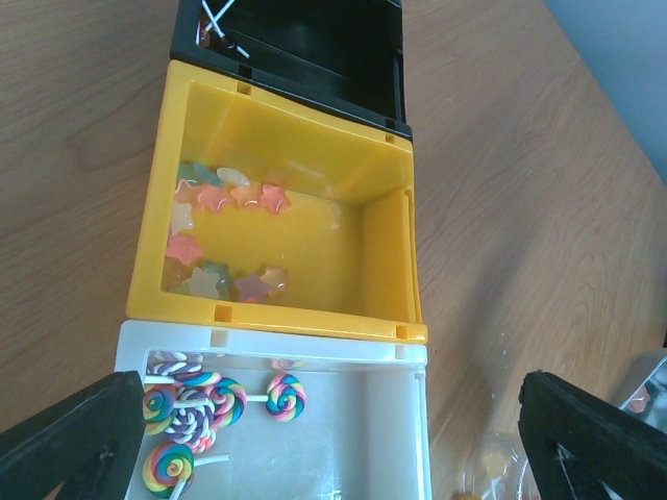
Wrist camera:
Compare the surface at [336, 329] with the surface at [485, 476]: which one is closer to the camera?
the surface at [336, 329]
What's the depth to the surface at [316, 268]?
approximately 11.0 inches
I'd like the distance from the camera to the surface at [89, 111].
approximately 9.3 inches
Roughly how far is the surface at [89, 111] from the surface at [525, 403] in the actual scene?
approximately 10.3 inches
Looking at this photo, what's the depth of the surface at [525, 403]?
approximately 3.6 inches
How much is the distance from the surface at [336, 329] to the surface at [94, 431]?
approximately 4.6 inches
